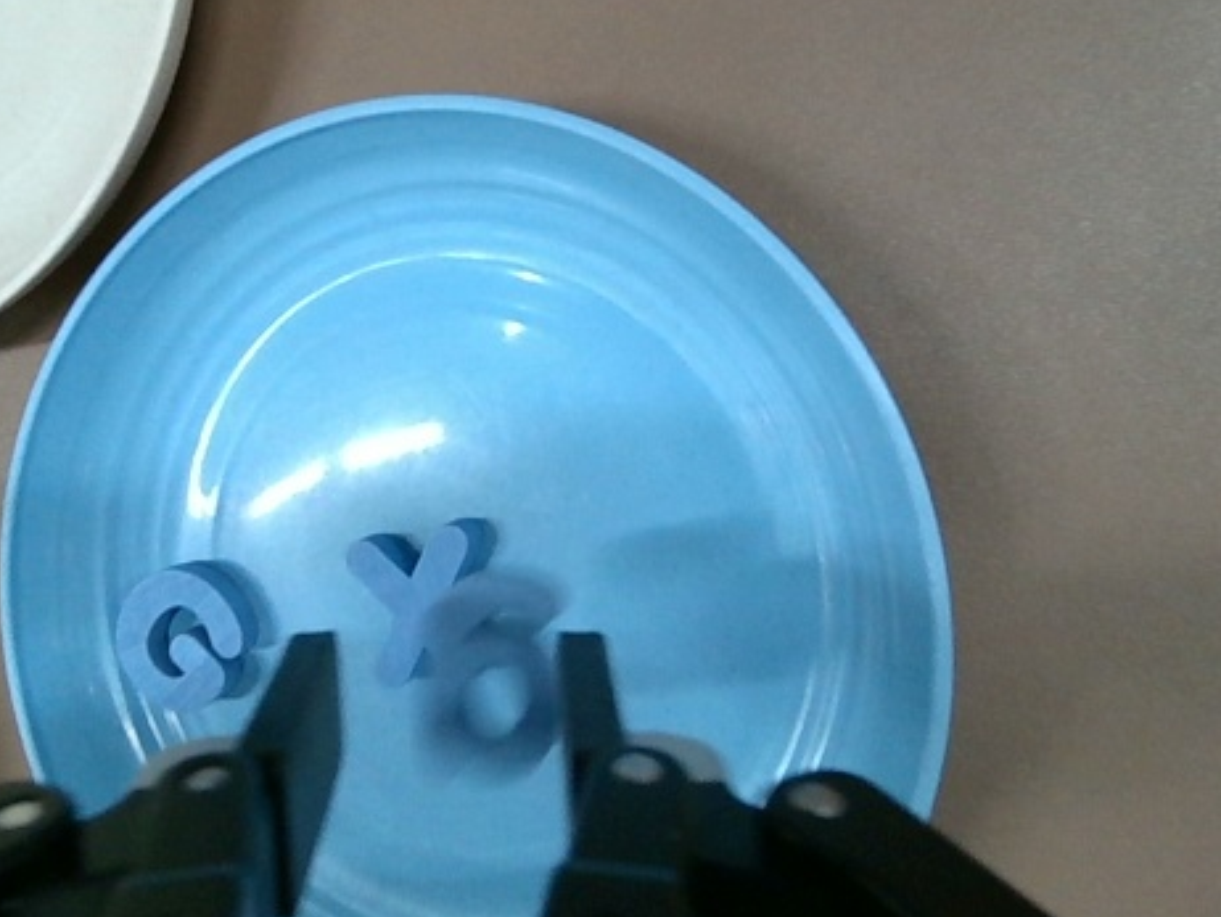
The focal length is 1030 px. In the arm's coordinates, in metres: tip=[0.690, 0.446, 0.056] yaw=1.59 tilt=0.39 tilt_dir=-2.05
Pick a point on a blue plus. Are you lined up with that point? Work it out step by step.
Blue plus: at (405, 577)
Spot straight below the gripper: (540, 614)
Offset right in the image: about -0.030 m
Offset up in the image: about 0.007 m
Image right, in the arm's axes = (cos(yaw), sin(yaw)) = (cos(1.59), sin(1.59)) = (-0.019, 1.000)
Image up, in the arm's axes = (-sin(yaw), cos(yaw)) = (-1.000, -0.019)
Move = offset right * image right + offset up * image up = -0.030 * (-0.019, 1.000) + 0.007 * (-1.000, -0.019) = (-0.006, -0.030) m
Target = tip + move = (0.690, 0.446) + (-0.006, -0.030) = (0.684, 0.416) m
Distance to move = sqrt((-0.006)^2 + (-0.030)^2) = 0.031 m
Lined up (within 0.02 m)? 0.031 >= 0.02, so no
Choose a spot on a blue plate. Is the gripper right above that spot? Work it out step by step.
Blue plate: at (421, 313)
Spot straight below the gripper: (540, 614)
Offset right in the image: about -0.027 m
Offset up in the image: about 0.063 m
Image right, in the arm's axes = (cos(yaw), sin(yaw)) = (cos(1.59), sin(1.59)) = (-0.019, 1.000)
Image up, in the arm's axes = (-sin(yaw), cos(yaw)) = (-1.000, -0.019)
Move = offset right * image right + offset up * image up = -0.027 * (-0.019, 1.000) + 0.063 * (-1.000, -0.019) = (-0.062, -0.028) m
Target = tip + move = (0.690, 0.446) + (-0.062, -0.028) = (0.628, 0.418) m
Distance to move = sqrt((-0.062)^2 + (-0.028)^2) = 0.068 m
Lined up (within 0.02 m)? 0.068 >= 0.02, so no
